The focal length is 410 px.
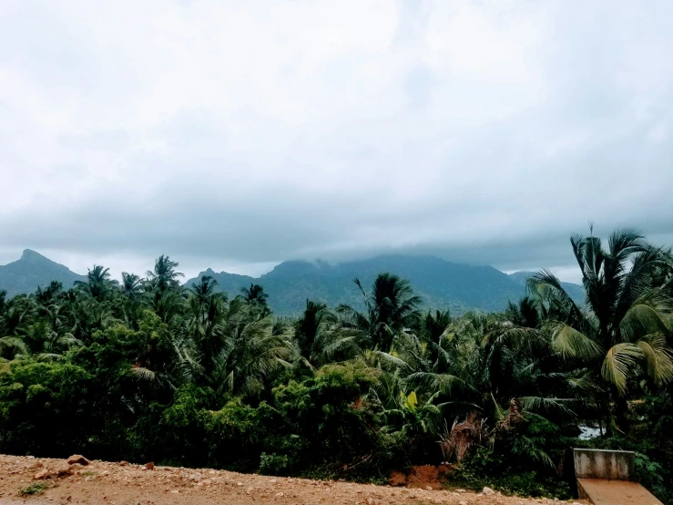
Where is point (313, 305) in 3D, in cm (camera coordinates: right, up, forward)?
(-91, -212, 1631)

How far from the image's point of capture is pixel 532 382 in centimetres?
1138

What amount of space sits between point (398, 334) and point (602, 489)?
12.1 meters

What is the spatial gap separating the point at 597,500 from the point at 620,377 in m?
2.82

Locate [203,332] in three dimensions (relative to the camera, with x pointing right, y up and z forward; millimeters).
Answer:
(-4309, -2582, 13297)

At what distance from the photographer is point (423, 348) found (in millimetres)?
13859

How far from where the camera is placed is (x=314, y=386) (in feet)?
32.7

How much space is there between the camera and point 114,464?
25.4ft

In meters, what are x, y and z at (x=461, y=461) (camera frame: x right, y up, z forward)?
(3.04, -5.09, 9.98)

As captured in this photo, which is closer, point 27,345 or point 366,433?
point 366,433

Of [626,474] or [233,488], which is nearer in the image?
[233,488]

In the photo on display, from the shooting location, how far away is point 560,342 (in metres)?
10.0

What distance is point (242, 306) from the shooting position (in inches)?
690

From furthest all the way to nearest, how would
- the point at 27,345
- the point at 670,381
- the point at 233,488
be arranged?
the point at 27,345 > the point at 670,381 > the point at 233,488

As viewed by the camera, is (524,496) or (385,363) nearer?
(524,496)

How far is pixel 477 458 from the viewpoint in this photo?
990cm

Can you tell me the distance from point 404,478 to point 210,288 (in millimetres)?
35241

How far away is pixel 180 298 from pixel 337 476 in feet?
81.1

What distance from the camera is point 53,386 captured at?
1099 centimetres

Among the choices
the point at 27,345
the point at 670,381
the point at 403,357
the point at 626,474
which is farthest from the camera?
the point at 27,345

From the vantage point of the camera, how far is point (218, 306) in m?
13.9

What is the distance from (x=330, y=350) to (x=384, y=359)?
7.57ft

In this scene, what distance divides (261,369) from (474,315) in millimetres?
10534
